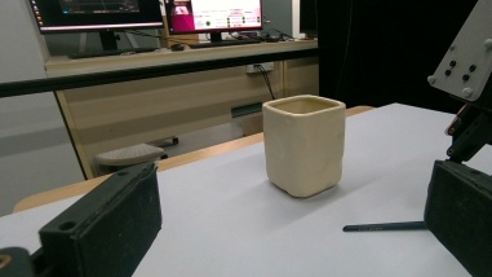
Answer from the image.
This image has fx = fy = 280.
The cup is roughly 3.7 inches across.
